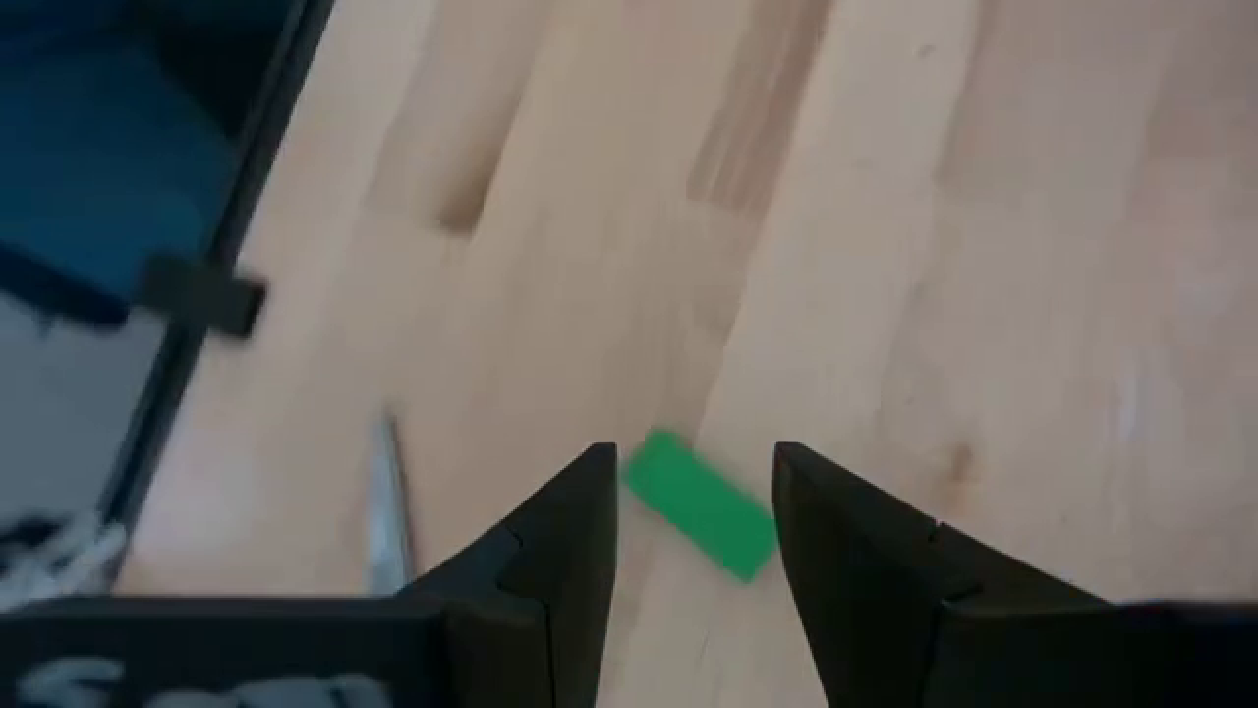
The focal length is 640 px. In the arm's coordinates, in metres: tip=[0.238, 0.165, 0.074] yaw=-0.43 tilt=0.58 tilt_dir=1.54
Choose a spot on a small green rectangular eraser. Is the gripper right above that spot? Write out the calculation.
Small green rectangular eraser: pixel (714, 512)
Going straight down, the gripper lands at: (736, 463)
Error right in the picture ≈ -0.007 m
Error up in the picture ≈ -0.014 m
Picture right, in the arm's axes = (cos(yaw), sin(yaw)) = (cos(-0.43), sin(-0.43)) = (0.909, -0.417)
Picture up, in the arm's axes = (-sin(yaw), cos(yaw)) = (0.417, 0.909)
Move = error right * picture right + error up * picture up = -0.007 * (0.909, -0.417) + (-0.014) * (0.417, 0.909) = (-0.012, -0.010) m
New position = tip + move = (0.238, 0.165) + (-0.012, -0.010) = (0.226, 0.155) m
Length of the move = sqrt((-0.012)^2 + (-0.010)^2) = 0.016 m
Lined up (within 0.02 m)? 0.016 < 0.02, so yes
